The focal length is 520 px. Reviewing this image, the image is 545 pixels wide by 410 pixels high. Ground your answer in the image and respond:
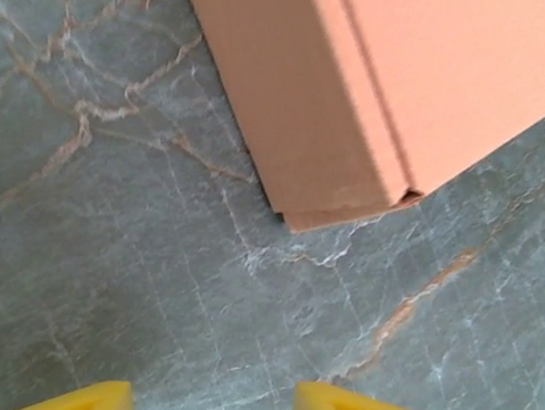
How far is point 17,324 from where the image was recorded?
9.9cm

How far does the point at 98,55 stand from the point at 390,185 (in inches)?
2.67

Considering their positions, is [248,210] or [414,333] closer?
[248,210]

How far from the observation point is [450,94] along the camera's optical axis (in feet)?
0.36

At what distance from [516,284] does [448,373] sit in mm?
46

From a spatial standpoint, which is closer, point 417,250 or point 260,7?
point 260,7

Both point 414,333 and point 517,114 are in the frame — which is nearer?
point 517,114

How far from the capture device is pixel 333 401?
8.2 cm

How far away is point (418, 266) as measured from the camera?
0.550ft

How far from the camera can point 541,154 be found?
210mm

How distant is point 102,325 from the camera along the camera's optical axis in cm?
10.9

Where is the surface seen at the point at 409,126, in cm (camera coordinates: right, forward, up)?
(2.6, 10.3, 1.5)

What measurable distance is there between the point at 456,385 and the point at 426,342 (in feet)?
0.07

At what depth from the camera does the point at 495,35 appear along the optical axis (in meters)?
0.12

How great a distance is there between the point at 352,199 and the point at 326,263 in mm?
41

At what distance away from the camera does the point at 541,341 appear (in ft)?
0.67

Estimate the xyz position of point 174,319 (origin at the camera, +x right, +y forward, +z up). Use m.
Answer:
(-0.023, 0.119, -0.027)

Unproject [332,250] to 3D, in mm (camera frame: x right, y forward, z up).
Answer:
(16, 148, -13)

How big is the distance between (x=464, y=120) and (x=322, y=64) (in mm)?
34

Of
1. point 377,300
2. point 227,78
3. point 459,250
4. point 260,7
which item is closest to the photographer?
point 260,7

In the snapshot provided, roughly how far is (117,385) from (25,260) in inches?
1.36

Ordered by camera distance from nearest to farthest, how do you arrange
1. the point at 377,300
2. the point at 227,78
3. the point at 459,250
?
the point at 227,78, the point at 377,300, the point at 459,250

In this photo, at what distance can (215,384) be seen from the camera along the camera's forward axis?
0.12 meters
